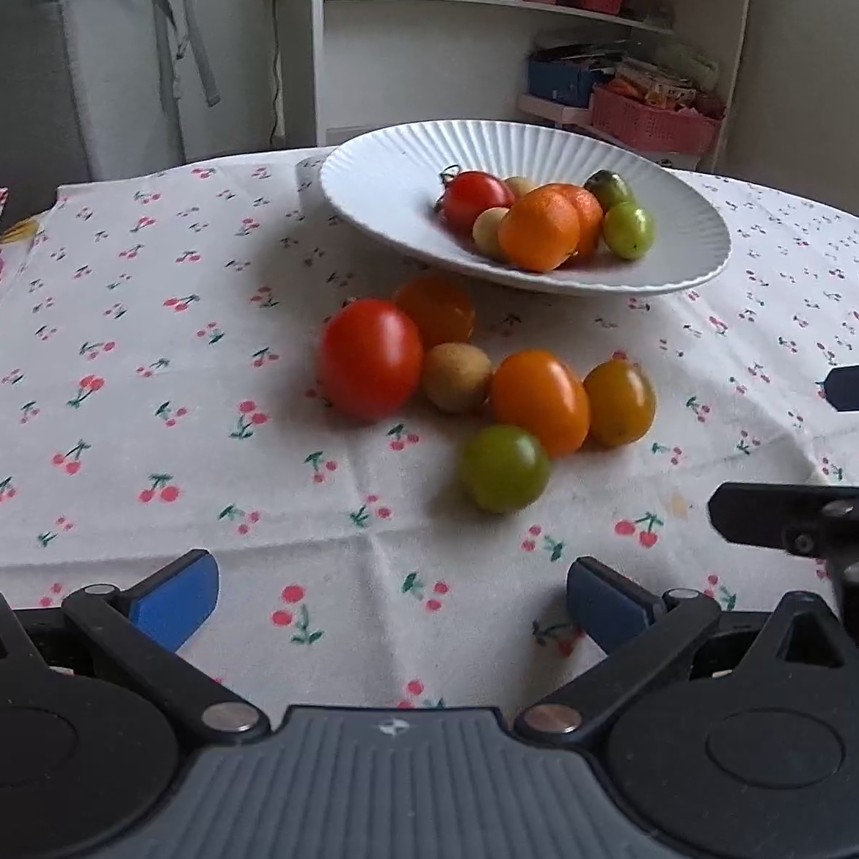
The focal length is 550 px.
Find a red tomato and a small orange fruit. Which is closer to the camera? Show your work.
Red tomato: at (370, 346), depth ≈ 17.7 cm
Small orange fruit: at (541, 227), depth ≈ 21.0 cm
Depths: 17.7 < 21.0
Closer: red tomato
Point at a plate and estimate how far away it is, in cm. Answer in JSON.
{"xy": [378, 180], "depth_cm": 27.2}
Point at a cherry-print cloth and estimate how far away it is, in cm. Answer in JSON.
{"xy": [122, 406], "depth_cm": 19.9}
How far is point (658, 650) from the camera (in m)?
0.07
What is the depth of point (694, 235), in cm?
23.7
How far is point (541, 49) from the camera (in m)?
1.15
